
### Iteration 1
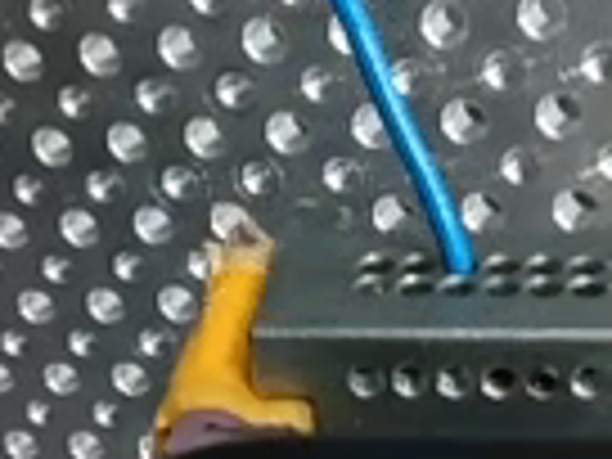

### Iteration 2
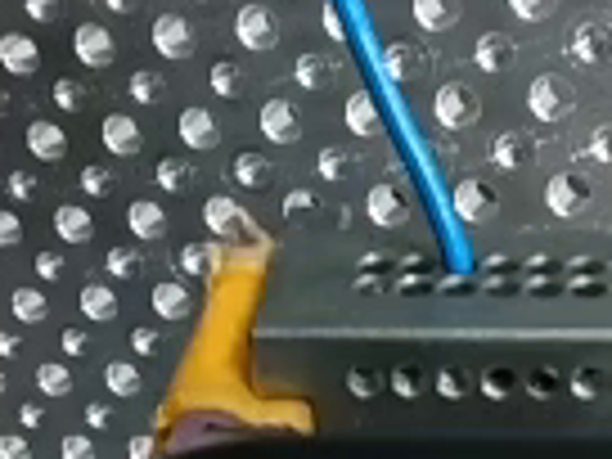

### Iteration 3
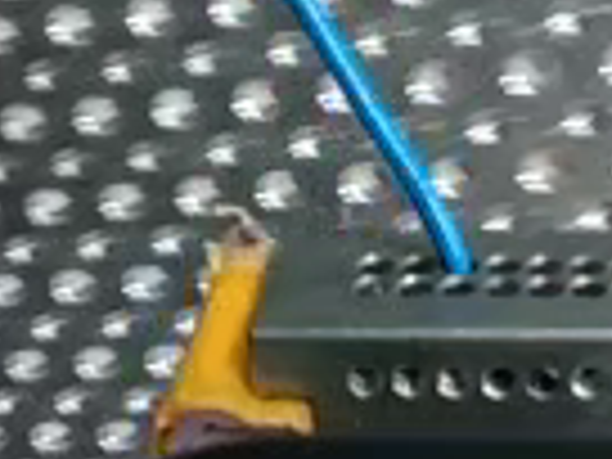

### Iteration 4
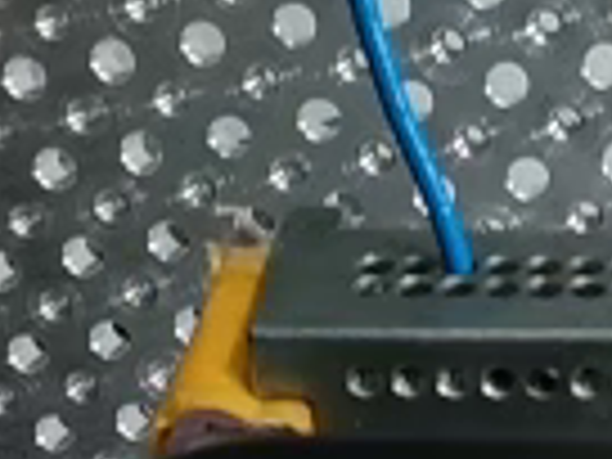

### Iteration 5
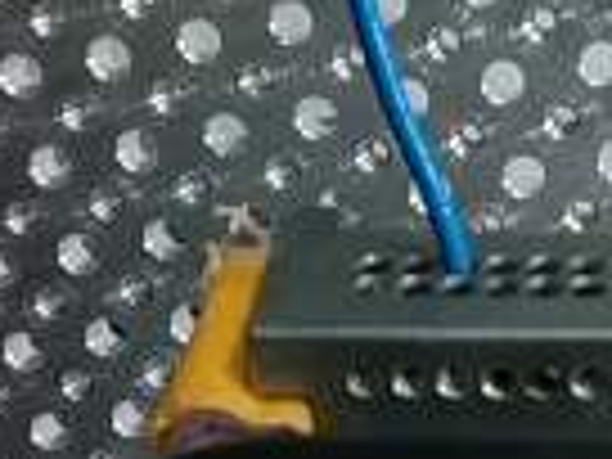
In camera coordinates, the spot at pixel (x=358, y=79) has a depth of twenty-eight centimetres.
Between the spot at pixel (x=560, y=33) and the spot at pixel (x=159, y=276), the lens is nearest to the spot at pixel (x=560, y=33).
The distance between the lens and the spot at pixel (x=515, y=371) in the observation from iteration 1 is twelve centimetres.
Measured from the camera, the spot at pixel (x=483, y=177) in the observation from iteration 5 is twenty-eight centimetres away.
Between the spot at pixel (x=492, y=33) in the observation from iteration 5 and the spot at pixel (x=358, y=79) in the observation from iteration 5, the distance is three centimetres.
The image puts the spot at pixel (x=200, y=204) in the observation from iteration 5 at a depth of thirty centimetres.
